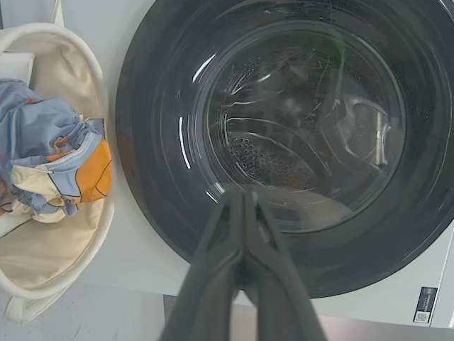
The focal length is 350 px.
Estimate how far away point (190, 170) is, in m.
0.530
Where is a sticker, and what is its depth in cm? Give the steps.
Pixel: (428, 292)
Opposite edges: (420, 323), (429, 287)
Span in the image = sqrt((429 - 420)^2 + (323 - 287)^2) = 37 px
Physical span ≈ 6.3 cm
Depth = focal length * physical span / span in the image = 350 * 6.3 / 37 = 59.6 cm
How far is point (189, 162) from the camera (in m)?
0.530
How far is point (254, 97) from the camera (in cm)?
53.8
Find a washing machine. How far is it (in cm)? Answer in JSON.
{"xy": [340, 52], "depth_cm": 48.5}
